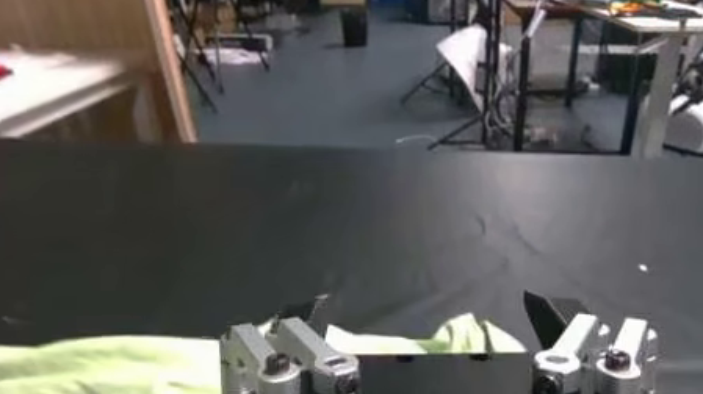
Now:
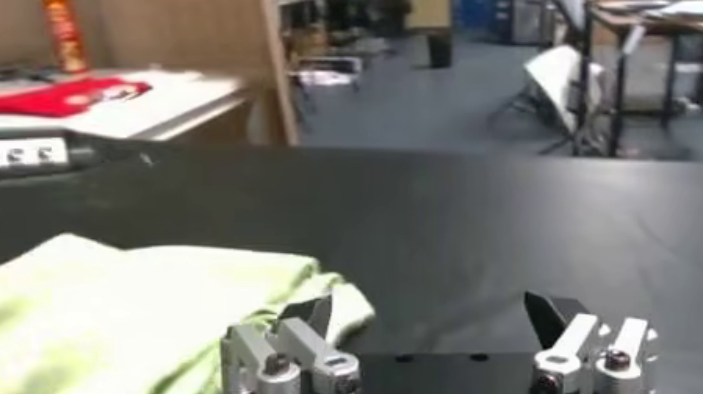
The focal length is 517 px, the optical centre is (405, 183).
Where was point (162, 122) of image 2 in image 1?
[13, 115]
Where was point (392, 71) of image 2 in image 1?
[304, 49]
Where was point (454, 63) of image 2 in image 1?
[369, 42]
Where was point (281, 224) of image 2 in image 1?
[132, 236]
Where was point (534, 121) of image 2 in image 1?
[446, 101]
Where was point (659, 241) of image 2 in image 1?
[524, 242]
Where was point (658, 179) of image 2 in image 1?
[532, 173]
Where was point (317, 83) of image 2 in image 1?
[224, 62]
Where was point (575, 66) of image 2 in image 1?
[483, 48]
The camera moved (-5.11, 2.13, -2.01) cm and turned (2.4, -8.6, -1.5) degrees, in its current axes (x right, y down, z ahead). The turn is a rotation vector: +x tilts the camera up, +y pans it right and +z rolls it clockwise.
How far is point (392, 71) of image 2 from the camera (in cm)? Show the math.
In image 1: (304, 49)
Lens distortion: small
Corrected for the turn = (304, 49) rotated by (-2.4, 8.6, 1.5) degrees = (387, 72)
Shift in x = 387 - 392 = -5 px, too small to triangulate
Depth by eye ≈ 527.5 cm
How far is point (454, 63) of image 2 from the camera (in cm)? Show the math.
In image 1: (369, 42)
Lens distortion: small
Corrected for the turn = (369, 42) rotated by (-2.4, 8.6, 1.5) degrees = (450, 65)
Shift in x = 450 - 454 = -4 px, too small to triangulate
Depth by eye ≈ 552.6 cm
